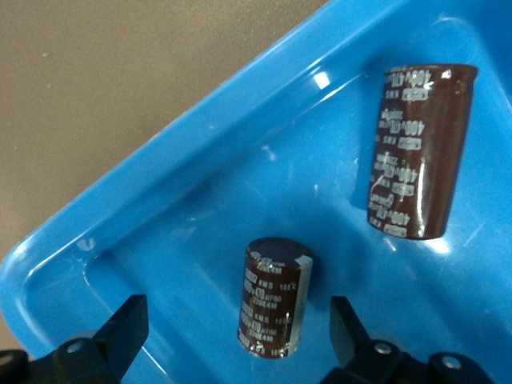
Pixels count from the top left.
real length of the small brown capacitor located at [273, 298]: 54 millimetres
width (the small brown capacitor located at [273, 298]): 27 millimetres
closer to viewer the longer brown capacitor located at [420, 153] vs the small brown capacitor located at [273, 298]: the longer brown capacitor
the longer brown capacitor located at [420, 153] size along longest axis: 61 millimetres
